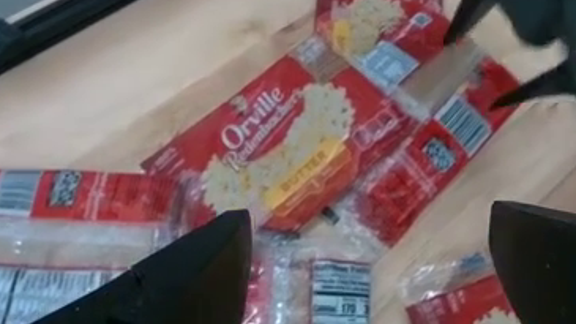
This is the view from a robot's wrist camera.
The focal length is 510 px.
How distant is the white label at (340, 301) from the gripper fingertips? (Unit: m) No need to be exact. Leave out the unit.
0.21
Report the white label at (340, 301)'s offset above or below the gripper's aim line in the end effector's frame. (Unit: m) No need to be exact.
down: 0.14
